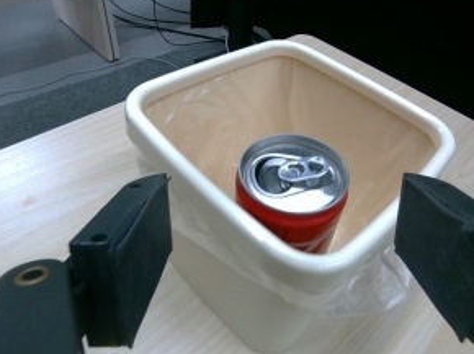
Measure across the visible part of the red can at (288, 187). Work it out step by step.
True size ≈ 5.2 cm
Opposite edges: (239, 168), (343, 208)
Size in pixels = √((343 − 239)² + (208 − 168)²) = 111 px
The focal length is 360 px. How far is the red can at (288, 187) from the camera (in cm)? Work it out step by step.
Distance from the camera = focal length × true size / size in pixels = 360 × 5.2 / 111 = 16.9 cm
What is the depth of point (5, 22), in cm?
177.6
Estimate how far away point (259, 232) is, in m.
0.15
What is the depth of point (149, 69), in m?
1.62
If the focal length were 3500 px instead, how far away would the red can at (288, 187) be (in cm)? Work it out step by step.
Distance from the camera = focal length × true size / size in pixels = 3500 × 5.2 / 111 = 164.0 cm
